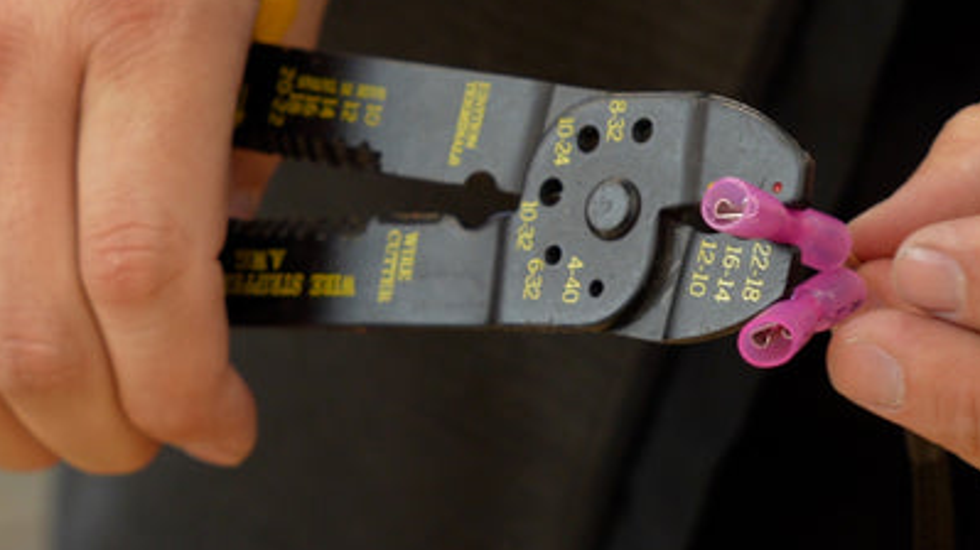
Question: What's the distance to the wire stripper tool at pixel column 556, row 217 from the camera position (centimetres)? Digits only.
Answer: 43.4

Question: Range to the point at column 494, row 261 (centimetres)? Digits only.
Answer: 43.8

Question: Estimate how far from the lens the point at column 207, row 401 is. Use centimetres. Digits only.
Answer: 44.7

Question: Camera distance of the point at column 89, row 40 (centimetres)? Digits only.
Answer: 43.0

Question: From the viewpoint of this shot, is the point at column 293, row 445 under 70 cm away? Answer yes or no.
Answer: Yes

